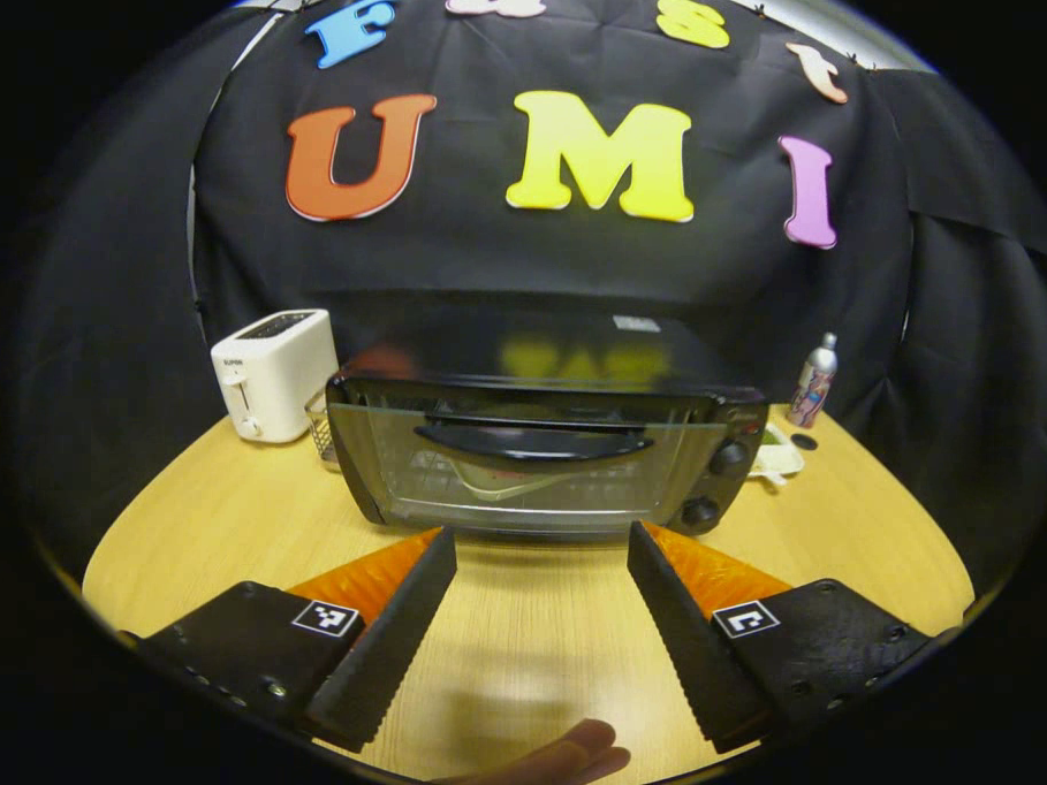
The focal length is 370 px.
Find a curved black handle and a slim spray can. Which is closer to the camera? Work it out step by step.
Curved black handle: at (498, 447), depth: about 21.1 cm
Slim spray can: at (820, 366), depth: about 44.6 cm
Compare the depths: 21.1 < 44.6
Closer: curved black handle
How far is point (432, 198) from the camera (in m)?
0.519
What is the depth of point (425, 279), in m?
0.569
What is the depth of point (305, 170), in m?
0.457
